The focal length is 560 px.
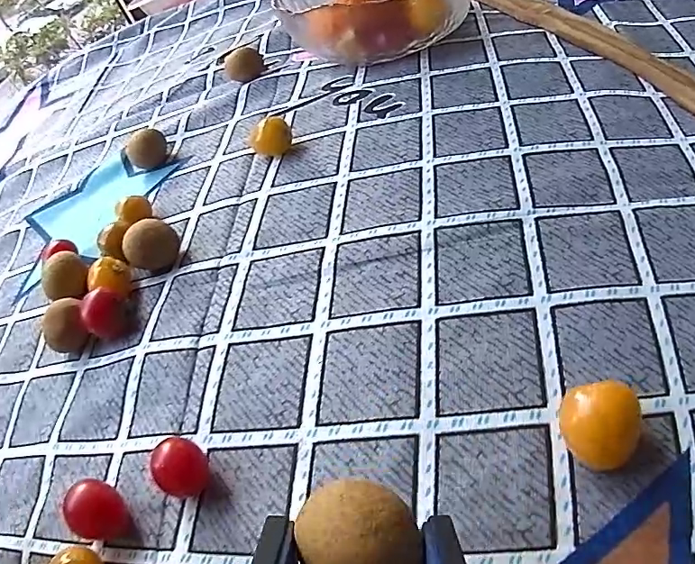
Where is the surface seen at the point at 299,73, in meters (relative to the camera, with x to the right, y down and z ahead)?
(-0.031, -0.140, 0.352)

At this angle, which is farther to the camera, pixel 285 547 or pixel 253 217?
pixel 253 217

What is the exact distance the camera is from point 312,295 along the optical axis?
214mm

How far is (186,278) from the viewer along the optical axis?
24.4 centimetres

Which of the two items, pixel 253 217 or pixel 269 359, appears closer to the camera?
pixel 269 359

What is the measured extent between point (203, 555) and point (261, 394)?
6.0 cm

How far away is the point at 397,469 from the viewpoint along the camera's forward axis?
15.7 centimetres

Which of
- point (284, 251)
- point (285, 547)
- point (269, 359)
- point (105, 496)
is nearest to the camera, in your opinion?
point (285, 547)

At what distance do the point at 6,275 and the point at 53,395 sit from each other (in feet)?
0.466

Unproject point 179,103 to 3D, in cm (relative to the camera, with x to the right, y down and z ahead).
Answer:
(-12.2, -13.7, 38.7)

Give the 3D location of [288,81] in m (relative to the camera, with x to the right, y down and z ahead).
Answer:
(-0.039, -0.134, 0.350)

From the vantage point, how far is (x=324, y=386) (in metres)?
0.185

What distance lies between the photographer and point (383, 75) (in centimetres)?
31.7

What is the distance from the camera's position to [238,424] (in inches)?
7.28

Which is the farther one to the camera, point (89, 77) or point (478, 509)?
point (89, 77)

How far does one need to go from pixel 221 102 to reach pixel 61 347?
196mm

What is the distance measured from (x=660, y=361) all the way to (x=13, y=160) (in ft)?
1.784

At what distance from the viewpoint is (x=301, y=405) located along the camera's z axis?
0.599 ft

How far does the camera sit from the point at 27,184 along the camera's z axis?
40.2 centimetres

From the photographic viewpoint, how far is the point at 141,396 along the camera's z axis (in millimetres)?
207

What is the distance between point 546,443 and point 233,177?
0.685 feet

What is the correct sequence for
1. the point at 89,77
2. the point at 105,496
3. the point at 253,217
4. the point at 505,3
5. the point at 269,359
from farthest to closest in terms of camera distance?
1. the point at 89,77
2. the point at 505,3
3. the point at 253,217
4. the point at 269,359
5. the point at 105,496

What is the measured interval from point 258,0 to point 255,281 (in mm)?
407
